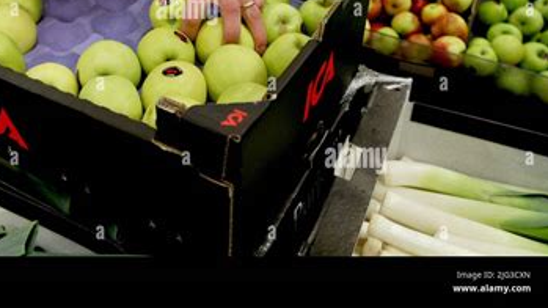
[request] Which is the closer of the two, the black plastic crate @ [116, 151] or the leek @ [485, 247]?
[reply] black plastic crate
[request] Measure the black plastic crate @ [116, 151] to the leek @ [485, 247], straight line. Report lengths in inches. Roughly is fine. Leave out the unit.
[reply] 22
